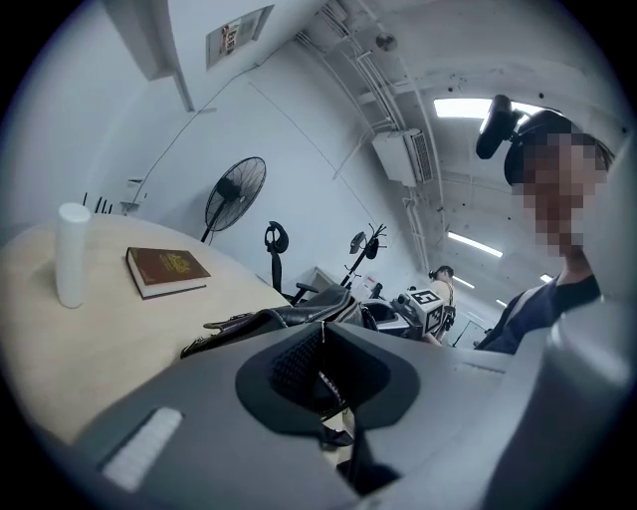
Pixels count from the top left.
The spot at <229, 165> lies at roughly 131 centimetres from the camera.
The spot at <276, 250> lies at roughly 85 centimetres from the camera.
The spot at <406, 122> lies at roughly 167 centimetres from the camera.
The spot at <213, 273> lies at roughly 52 centimetres from the camera.
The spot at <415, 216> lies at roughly 282 centimetres from the camera.
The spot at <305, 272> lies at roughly 244 centimetres from the camera.
